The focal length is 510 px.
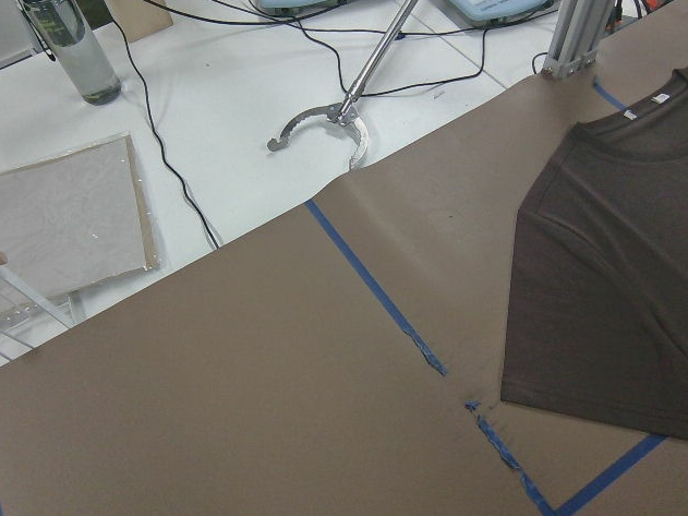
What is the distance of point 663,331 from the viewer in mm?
483

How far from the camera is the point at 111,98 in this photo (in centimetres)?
88.1

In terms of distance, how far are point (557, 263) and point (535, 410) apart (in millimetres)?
160

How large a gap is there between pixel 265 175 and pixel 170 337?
324 millimetres

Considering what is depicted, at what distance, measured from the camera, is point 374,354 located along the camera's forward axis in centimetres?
49.4

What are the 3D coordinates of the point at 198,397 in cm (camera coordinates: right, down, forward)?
(-13.9, 13.4, 48.6)

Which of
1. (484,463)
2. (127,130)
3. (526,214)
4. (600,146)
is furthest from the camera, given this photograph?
(127,130)

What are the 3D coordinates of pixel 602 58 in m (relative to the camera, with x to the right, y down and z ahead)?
(0.349, -0.269, 0.686)

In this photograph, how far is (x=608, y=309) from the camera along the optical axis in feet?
1.637

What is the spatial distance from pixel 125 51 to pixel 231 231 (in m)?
0.489

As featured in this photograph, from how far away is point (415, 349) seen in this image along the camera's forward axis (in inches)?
19.42

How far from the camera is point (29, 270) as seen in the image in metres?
0.690

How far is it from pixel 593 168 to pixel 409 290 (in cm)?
27.0

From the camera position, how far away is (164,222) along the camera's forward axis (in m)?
0.732

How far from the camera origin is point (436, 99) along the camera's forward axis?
32.34 inches

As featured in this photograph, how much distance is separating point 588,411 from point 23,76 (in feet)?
3.470

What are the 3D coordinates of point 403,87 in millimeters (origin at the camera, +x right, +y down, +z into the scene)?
(99, -281, 841)

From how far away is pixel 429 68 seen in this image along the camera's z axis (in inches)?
33.92

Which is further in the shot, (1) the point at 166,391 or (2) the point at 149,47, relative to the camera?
(2) the point at 149,47

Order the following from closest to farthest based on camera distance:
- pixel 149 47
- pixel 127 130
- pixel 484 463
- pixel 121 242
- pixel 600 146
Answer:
pixel 484 463, pixel 600 146, pixel 121 242, pixel 127 130, pixel 149 47

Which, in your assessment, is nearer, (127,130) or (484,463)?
(484,463)

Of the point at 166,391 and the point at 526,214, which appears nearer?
the point at 166,391

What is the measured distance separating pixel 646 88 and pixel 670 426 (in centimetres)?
43.4
